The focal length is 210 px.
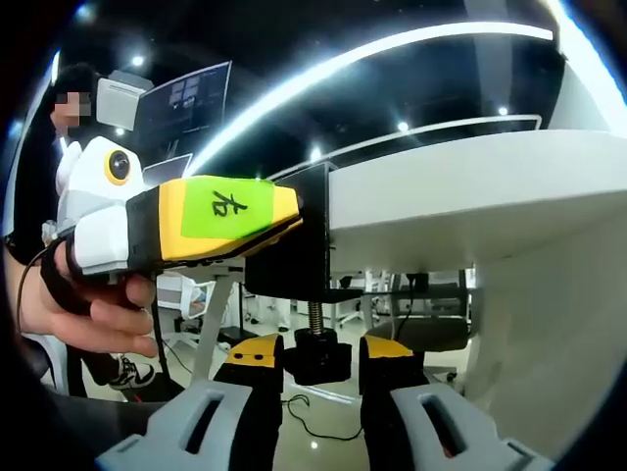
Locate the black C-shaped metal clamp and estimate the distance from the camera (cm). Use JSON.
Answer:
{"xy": [294, 240], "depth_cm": 8.3}

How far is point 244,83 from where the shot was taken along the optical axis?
2.098 m

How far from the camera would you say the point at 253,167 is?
404.6 cm

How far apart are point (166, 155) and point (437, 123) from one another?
3.399 meters

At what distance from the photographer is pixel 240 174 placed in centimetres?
424.0

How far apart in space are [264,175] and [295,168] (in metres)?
0.837

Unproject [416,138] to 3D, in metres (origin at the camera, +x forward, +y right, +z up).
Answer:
(2.886, 1.517, 1.596)

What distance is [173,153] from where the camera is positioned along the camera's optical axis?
75.0cm

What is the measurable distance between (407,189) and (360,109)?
315.6 centimetres

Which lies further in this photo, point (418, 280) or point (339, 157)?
point (339, 157)

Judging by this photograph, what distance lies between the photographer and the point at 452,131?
2.511 m

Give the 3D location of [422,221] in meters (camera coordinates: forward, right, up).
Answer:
(0.062, 0.032, 0.005)

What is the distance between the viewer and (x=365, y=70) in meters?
1.905

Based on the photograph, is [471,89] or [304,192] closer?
[304,192]

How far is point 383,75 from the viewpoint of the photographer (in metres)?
1.940

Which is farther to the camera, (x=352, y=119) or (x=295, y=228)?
(x=352, y=119)

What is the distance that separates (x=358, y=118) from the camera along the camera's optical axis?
275.5 centimetres

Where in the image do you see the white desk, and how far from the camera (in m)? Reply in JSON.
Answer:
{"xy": [460, 196], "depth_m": 0.052}

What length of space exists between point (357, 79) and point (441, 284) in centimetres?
250.6
